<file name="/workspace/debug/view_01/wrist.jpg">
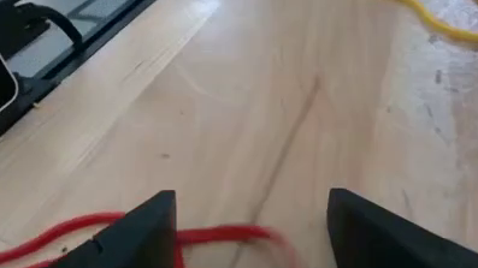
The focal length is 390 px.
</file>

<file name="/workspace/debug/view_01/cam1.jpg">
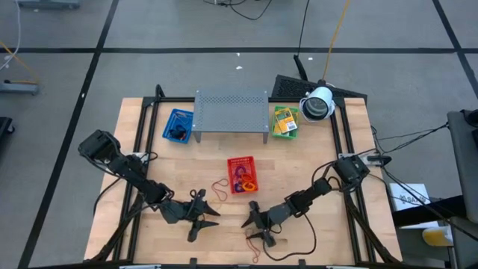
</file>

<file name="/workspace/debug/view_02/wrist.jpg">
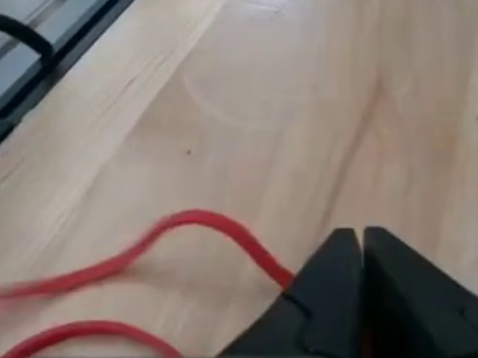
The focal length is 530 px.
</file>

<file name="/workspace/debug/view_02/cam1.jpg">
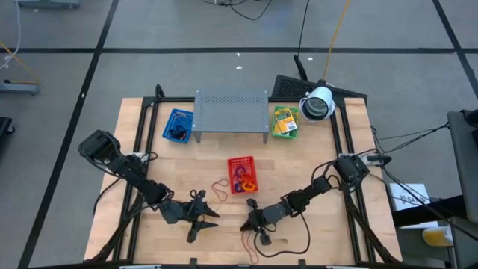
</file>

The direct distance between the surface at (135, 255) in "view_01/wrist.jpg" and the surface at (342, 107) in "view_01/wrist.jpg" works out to 12.1 cm.
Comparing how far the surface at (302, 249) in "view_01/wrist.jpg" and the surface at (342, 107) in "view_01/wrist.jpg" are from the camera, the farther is the surface at (342, 107) in "view_01/wrist.jpg".
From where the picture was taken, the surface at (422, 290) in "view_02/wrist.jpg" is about 7.4 cm away.
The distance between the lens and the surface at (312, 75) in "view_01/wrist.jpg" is 18.3 cm.
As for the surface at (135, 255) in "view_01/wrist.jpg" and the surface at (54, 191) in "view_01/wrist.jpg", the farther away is the surface at (54, 191) in "view_01/wrist.jpg".
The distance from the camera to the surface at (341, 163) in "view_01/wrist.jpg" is 14.7 cm.
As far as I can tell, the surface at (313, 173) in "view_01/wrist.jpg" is 14.5 cm from the camera.
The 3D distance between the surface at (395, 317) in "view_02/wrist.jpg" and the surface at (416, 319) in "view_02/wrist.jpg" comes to 0.9 cm.
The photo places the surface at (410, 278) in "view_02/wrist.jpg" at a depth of 7.8 cm.
